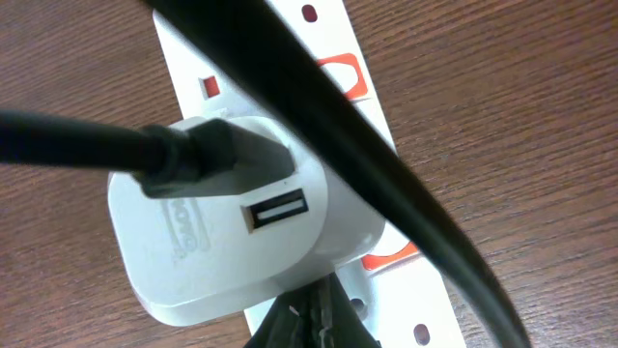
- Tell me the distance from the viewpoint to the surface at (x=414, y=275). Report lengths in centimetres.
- ~9.9 cm
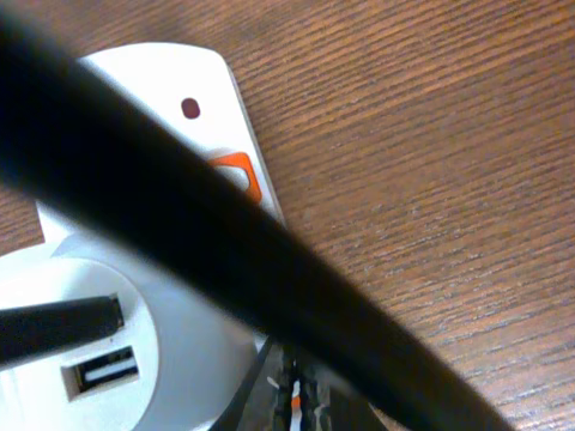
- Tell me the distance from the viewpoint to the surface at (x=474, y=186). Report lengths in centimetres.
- ~12.3 cm
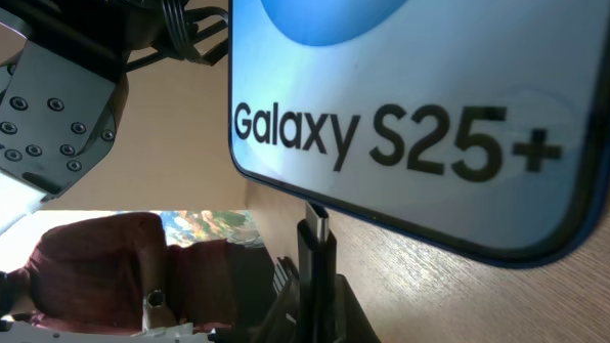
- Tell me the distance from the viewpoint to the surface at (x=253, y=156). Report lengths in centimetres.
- ~7.9 cm
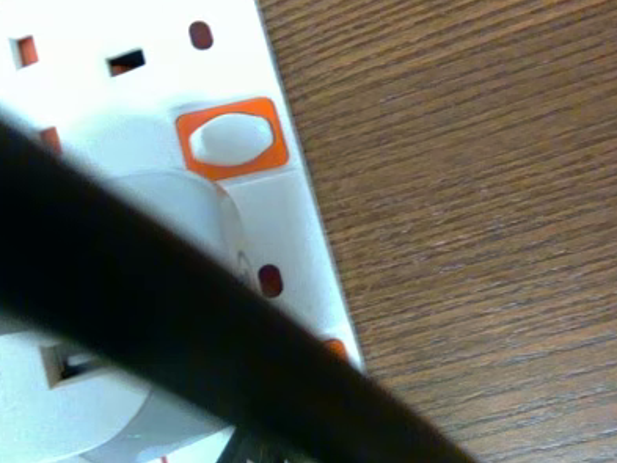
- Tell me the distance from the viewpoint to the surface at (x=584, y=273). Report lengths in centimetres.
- ~12.5 cm
